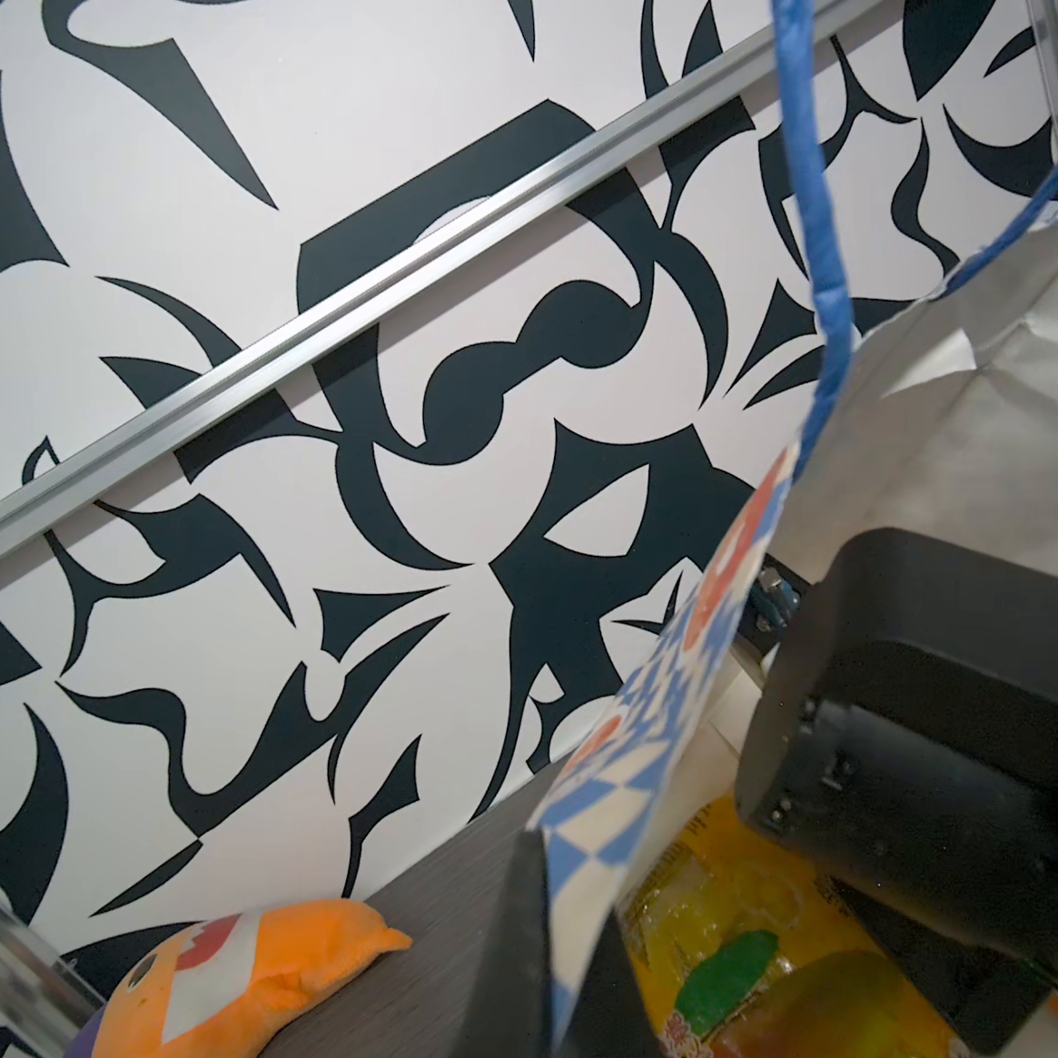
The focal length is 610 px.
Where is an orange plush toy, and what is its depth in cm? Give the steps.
Position in the image: (244, 970)
Edge pixels: (180, 932), (265, 1043)
Apparent size = √((265 - 180)² + (1043 - 932)²) = 140 px
Actual size ≈ 9.6 cm
Depth = focal length × actual size / apparent size = 610 × 9.6 / 140 = 41.8 cm
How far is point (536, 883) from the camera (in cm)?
7.9
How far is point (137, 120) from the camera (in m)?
0.424
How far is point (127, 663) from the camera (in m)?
0.488
